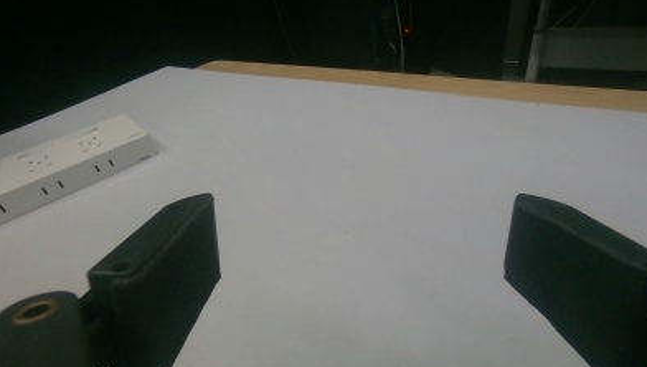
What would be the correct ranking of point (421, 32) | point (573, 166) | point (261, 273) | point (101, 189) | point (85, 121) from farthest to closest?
point (421, 32)
point (85, 121)
point (101, 189)
point (573, 166)
point (261, 273)

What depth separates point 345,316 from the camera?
186 mm

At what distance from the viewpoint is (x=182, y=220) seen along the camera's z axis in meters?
0.08

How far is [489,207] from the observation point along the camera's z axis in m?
0.24

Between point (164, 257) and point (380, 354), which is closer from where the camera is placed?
point (164, 257)

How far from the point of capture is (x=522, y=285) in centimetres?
9.1

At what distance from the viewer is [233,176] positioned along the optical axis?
0.32 m

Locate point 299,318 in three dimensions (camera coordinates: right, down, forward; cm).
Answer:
(-1.3, 7.1, 18.9)

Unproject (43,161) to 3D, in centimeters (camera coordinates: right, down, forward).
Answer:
(-26.6, -2.1, 33.7)

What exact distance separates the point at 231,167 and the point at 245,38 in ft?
4.50

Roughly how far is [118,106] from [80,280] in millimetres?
362

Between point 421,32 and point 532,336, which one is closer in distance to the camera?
point 532,336

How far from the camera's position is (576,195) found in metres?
0.24

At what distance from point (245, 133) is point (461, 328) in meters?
0.29

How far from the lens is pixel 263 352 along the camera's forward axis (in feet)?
0.57

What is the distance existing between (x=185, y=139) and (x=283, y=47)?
1.45 meters

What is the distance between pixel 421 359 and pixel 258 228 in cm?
13.7

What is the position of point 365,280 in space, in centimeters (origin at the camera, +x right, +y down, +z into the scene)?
(2.4, 5.5, 20.3)

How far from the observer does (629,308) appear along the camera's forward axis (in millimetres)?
64

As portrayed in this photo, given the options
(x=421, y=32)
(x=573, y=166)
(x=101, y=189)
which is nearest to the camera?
(x=573, y=166)

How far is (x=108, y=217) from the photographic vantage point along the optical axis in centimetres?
28.8

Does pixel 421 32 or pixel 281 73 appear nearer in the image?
pixel 281 73

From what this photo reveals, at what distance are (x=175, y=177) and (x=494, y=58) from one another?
5.911 feet
